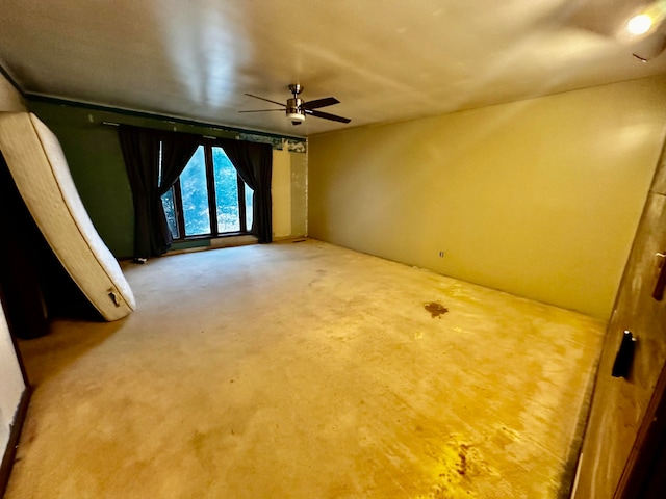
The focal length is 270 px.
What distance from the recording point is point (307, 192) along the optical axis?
6.18 meters

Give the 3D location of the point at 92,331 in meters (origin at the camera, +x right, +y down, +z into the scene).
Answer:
(-2.08, 0.71, 2.36)

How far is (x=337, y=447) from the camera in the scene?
1411 mm

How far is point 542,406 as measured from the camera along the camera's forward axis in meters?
1.70

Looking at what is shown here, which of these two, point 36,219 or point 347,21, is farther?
point 36,219

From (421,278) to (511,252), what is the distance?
114cm

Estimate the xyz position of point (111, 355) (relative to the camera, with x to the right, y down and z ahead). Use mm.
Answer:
(-1675, 800, 2064)

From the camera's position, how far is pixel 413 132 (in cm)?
414

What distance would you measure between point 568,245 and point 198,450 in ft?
12.2

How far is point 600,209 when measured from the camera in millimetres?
2703

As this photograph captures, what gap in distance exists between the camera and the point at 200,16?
1651mm

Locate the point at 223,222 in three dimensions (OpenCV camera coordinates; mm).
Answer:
(-2120, -512, 5262)

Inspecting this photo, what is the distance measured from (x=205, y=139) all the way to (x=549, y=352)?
17.7 ft

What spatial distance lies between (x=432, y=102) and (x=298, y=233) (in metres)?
3.89

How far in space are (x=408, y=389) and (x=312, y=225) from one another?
4776 millimetres

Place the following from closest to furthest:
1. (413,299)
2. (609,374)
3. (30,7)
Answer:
(609,374)
(30,7)
(413,299)

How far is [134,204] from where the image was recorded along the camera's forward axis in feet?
13.8

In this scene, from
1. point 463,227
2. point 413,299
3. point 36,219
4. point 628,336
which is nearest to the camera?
point 628,336

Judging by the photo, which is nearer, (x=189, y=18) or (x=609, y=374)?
(x=609, y=374)

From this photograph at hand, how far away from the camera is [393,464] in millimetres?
1335

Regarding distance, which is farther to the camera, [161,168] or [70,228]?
[161,168]

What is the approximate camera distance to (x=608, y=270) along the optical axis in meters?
2.72

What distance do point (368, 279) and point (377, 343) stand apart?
154cm
